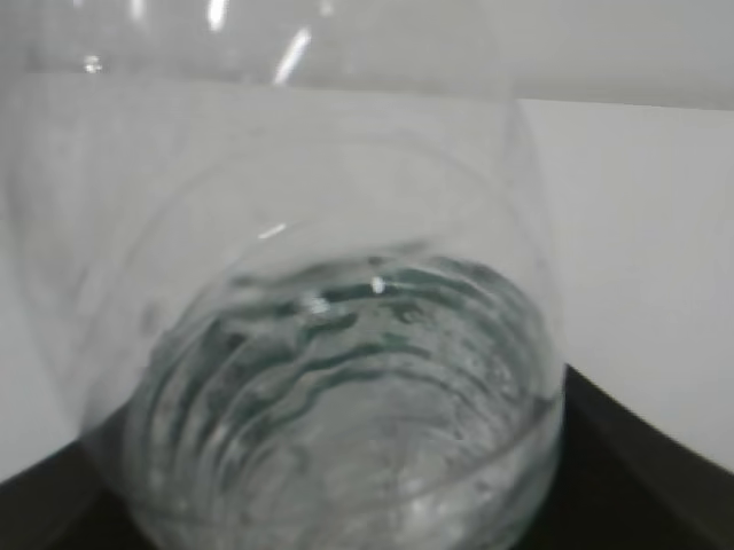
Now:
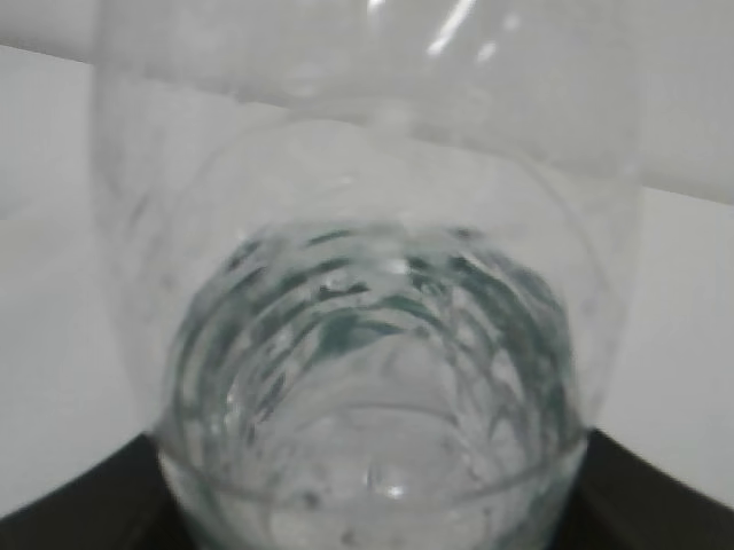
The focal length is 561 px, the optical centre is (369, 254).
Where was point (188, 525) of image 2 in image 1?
on the gripper
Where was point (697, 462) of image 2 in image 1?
out of view
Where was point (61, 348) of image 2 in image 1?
[2, 417]
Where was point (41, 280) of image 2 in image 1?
[10, 321]
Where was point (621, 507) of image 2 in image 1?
on the gripper
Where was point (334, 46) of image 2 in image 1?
out of view
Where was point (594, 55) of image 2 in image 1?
out of view
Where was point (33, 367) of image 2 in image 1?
out of view
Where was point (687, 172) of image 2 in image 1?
out of view
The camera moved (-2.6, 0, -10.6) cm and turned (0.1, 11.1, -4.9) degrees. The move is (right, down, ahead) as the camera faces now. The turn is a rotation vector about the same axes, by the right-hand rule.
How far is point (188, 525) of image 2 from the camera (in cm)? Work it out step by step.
In image 1: it moves with the camera, so can't triangulate
Depth ~ 7.7 cm
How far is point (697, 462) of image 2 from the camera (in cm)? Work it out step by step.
In image 1: out of view, so can't triangulate
Depth ~ 23.6 cm
